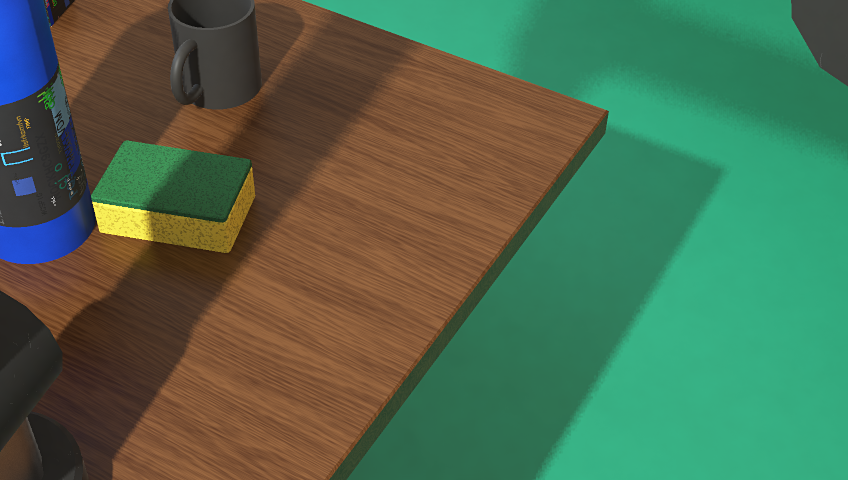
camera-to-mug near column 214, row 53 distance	40.0in.
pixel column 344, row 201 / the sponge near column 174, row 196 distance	5.5in.
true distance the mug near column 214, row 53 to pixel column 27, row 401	16.8in.
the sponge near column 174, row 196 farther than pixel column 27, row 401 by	9.5in.
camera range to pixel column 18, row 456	27.7in.
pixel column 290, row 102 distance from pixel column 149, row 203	8.1in.
